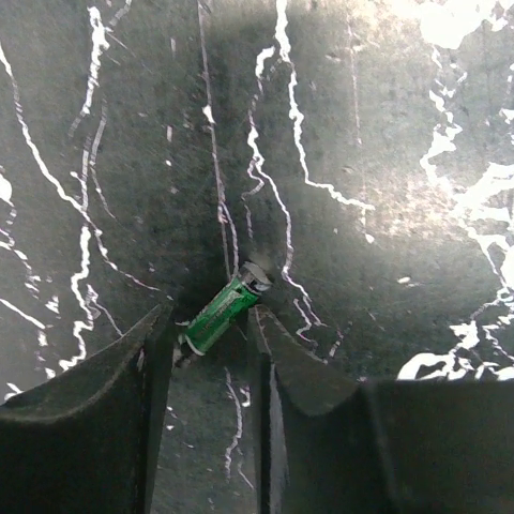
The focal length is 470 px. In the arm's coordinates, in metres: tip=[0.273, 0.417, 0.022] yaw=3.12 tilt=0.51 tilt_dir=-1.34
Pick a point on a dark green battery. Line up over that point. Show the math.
Dark green battery: pixel (236, 299)
Going straight down, the gripper lands at: (207, 316)
Gap right in the image ≈ 0.009 m
Gap up in the image ≈ 0.006 m
Image right, in the arm's axes = (cos(yaw), sin(yaw)) = (cos(3.12), sin(3.12)) = (-1.000, 0.022)
Image up, in the arm's axes = (-sin(yaw), cos(yaw)) = (-0.022, -1.000)
Move = gap right · image right + gap up · image up = 0.009 · (-1.000, 0.022) + 0.006 · (-0.022, -1.000) = (-0.009, -0.006) m
Target = tip + move = (0.273, 0.417) + (-0.009, -0.006) = (0.264, 0.411) m
Length of the move = √((-0.009)² + (-0.006)²) = 0.011 m
Lined up before moving (within 0.02 m)? 0.011 < 0.02, so yes
